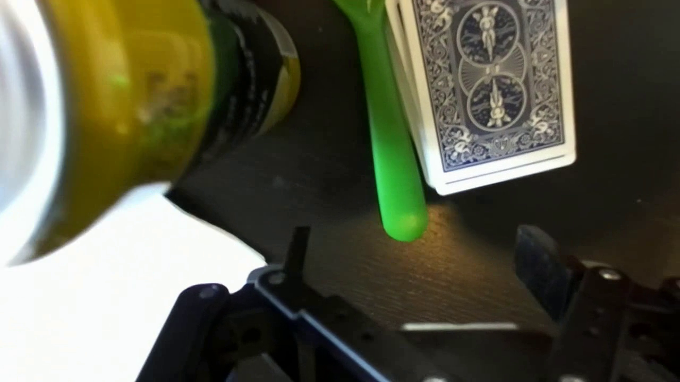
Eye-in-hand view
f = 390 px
The depth of the point at (363, 17) is six inches.
From where the picture was taken, the point at (505, 237) is about eight inches away.
Seen from the camera, the point at (130, 306) lies at a depth of eight inches.
The point at (130, 306) and the point at (641, 179) are eleven inches apart.
From the lens, the point at (641, 179) is about seven inches away.
